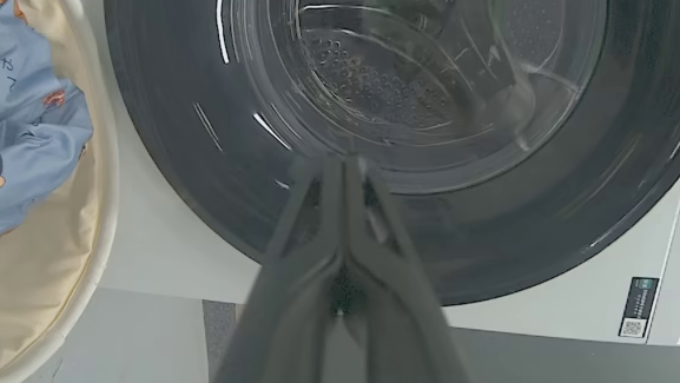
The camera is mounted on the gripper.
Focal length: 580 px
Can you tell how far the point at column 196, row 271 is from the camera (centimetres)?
~62.0cm
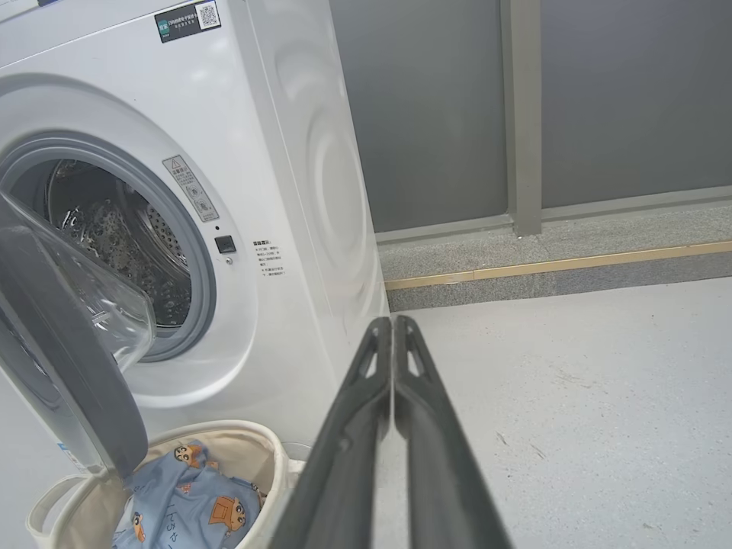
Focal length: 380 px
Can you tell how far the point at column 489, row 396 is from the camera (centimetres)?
~83.8cm
